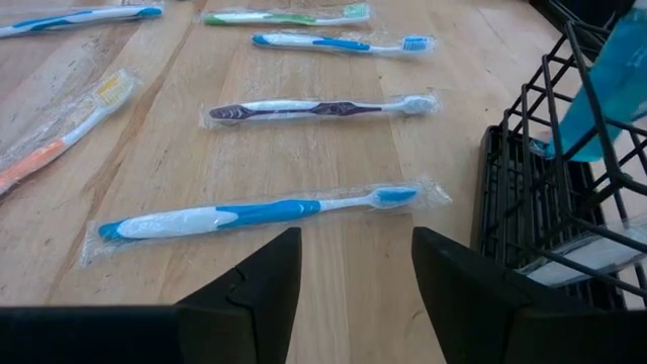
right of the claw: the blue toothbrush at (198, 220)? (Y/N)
N
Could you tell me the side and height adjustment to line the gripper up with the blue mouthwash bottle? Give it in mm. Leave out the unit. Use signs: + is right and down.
(+131, -52)
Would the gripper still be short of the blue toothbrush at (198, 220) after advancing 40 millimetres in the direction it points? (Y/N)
Y
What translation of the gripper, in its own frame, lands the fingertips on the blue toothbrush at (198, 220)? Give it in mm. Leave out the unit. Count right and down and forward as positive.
(-82, +28, +68)
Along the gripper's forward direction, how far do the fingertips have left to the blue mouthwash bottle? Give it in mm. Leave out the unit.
70
